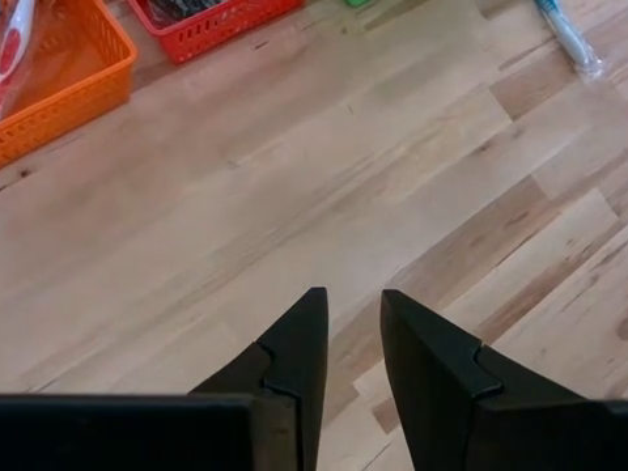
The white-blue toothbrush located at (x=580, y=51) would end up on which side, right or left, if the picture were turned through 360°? Right
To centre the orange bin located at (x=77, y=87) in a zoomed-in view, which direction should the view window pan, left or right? Left
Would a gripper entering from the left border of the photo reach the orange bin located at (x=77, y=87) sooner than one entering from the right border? Yes
